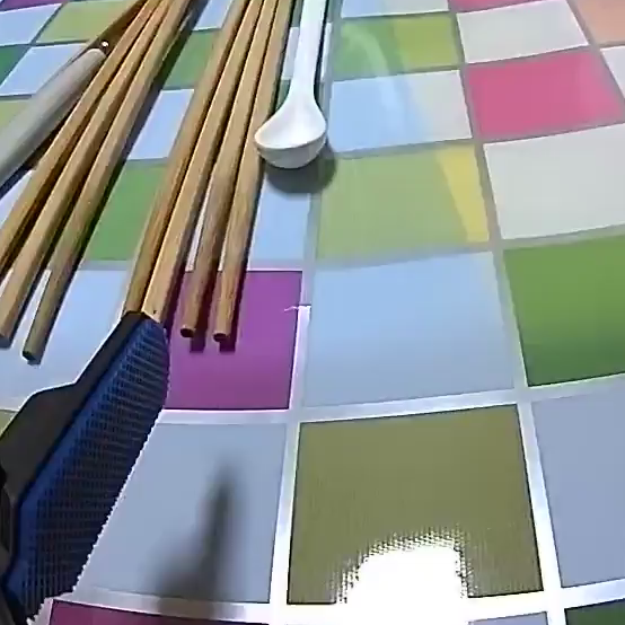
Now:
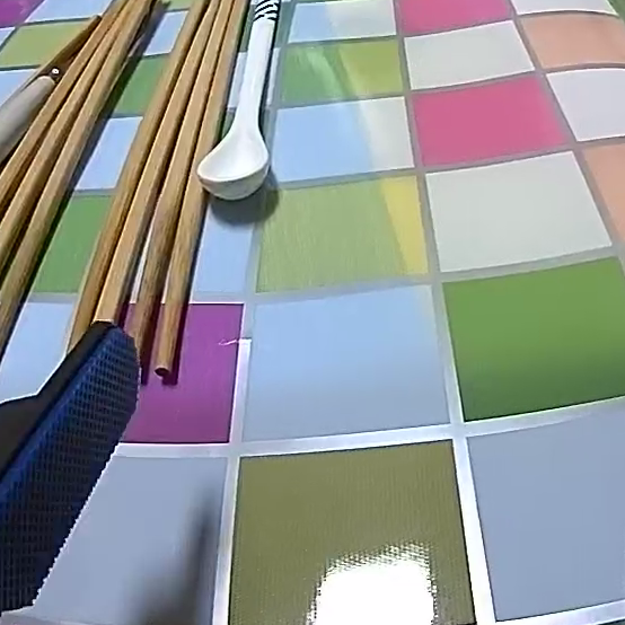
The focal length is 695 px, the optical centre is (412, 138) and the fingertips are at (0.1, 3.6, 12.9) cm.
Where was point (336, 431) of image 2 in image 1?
[398, 396]
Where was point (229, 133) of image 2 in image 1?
[284, 104]
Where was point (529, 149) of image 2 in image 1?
[586, 121]
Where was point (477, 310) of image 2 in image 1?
[539, 277]
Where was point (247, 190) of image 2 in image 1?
[304, 159]
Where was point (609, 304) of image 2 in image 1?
out of view
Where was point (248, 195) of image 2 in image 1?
[305, 164]
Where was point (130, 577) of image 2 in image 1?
[183, 545]
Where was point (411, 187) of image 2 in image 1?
[469, 157]
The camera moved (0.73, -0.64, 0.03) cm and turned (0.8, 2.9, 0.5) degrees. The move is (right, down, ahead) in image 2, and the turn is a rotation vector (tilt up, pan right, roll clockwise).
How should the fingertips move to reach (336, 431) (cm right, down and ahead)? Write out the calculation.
Match in image 1: (398, 396)
Lens distortion: too large to triangulate
Estimated depth ≈ 14.6 cm
Right of the camera ≈ -1.7 cm
Down from the camera ≈ 6.6 cm
Offset = (right, down, depth) - fingertips = (-1.7, 6.6, 14.6) - (0.1, 3.6, 12.9) = (-1.8, 3.0, 1.7) cm
Would closing now pinch that exact spot? no
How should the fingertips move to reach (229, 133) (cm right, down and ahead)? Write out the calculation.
Match in image 1: (284, 104)
Lens distortion: too large to triangulate
Estimated depth ≈ 22.9 cm
Right of the camera ≈ -6.2 cm
Down from the camera ≈ -0.2 cm
Offset = (right, down, depth) - fingertips = (-6.2, -0.2, 22.9) - (0.1, 3.6, 12.9) = (-6.3, -3.8, 10.0) cm
Would closing now pinch that exact spot? no
